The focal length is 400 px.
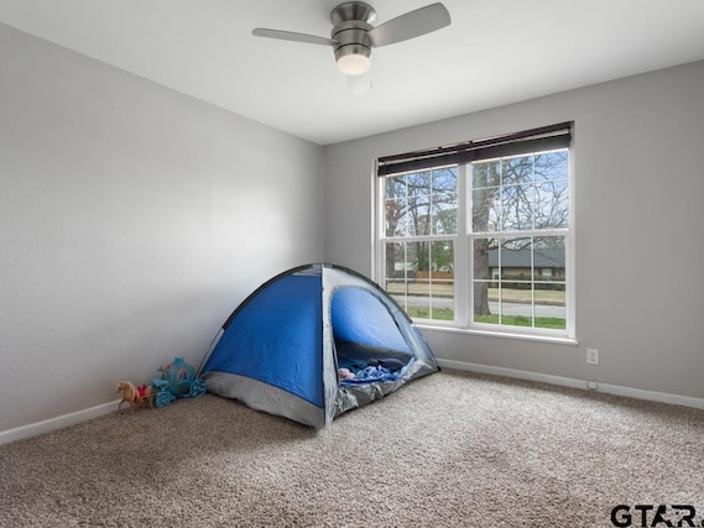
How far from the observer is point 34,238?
2075 millimetres

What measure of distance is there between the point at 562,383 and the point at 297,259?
7.94 ft

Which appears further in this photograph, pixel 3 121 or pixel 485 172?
pixel 485 172

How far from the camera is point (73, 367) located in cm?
224

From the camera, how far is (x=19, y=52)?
202 cm

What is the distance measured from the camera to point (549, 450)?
198cm

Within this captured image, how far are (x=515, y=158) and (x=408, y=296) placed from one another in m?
1.47

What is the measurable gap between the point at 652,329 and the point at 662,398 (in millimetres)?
440

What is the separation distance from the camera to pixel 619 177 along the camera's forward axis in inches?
108

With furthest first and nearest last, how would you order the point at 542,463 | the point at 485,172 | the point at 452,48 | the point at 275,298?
1. the point at 485,172
2. the point at 275,298
3. the point at 452,48
4. the point at 542,463

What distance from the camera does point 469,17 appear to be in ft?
6.64

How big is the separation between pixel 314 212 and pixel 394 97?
4.82ft

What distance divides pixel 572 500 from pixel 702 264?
1819mm

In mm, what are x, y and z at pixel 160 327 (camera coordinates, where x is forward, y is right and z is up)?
(2681, -1319, -433)

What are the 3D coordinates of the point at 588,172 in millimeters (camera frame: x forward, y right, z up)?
(2842, 1648, 640)

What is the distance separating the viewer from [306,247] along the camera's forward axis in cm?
394

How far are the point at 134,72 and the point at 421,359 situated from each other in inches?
113

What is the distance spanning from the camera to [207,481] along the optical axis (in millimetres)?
1666

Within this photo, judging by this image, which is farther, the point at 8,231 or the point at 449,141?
the point at 449,141

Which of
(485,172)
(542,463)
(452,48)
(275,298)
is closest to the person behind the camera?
(542,463)

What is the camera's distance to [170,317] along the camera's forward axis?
2740mm

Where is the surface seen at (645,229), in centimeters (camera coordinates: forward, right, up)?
(266, 190, 23)

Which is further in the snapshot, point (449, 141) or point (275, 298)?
point (449, 141)
